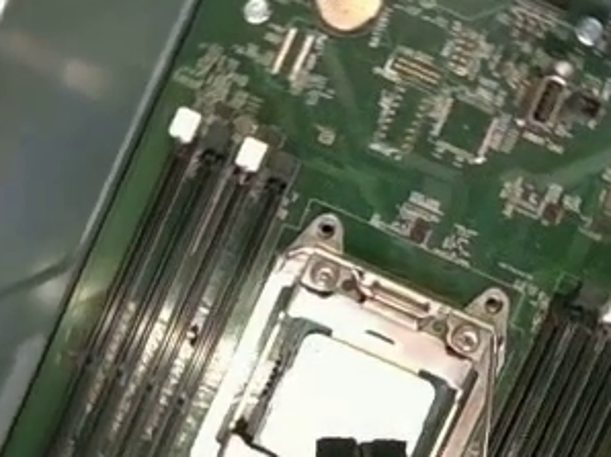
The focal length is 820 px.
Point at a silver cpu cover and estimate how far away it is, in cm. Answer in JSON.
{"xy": [349, 353], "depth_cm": 24.0}
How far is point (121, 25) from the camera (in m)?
0.188
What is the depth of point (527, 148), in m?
0.247
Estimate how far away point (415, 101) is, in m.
0.247
